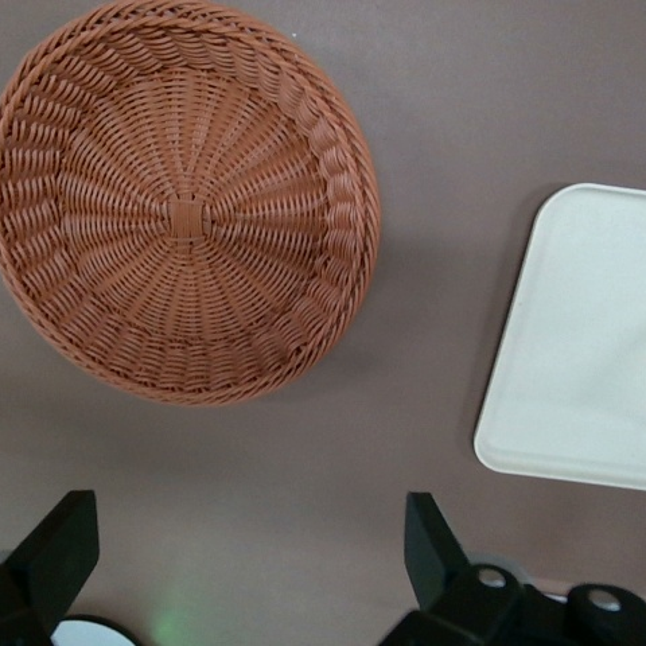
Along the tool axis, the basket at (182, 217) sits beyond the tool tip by 27.4cm.
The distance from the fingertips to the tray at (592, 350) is 40.0cm.
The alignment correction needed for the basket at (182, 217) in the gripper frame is 7.6cm left and 9.9cm up.
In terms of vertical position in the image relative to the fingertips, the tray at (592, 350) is further up.
